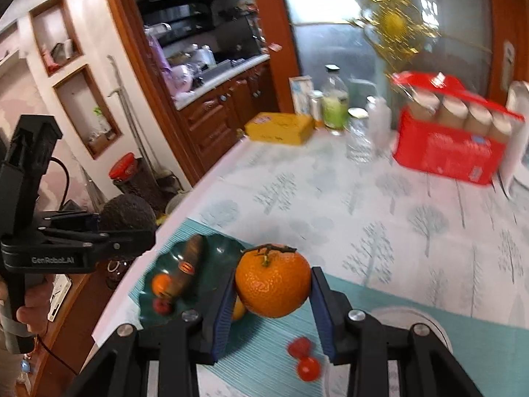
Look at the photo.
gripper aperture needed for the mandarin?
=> ~1.5 in.
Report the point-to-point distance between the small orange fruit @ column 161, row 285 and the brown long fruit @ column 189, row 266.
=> ~2.5 in.
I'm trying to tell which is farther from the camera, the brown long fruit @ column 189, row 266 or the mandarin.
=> The brown long fruit.
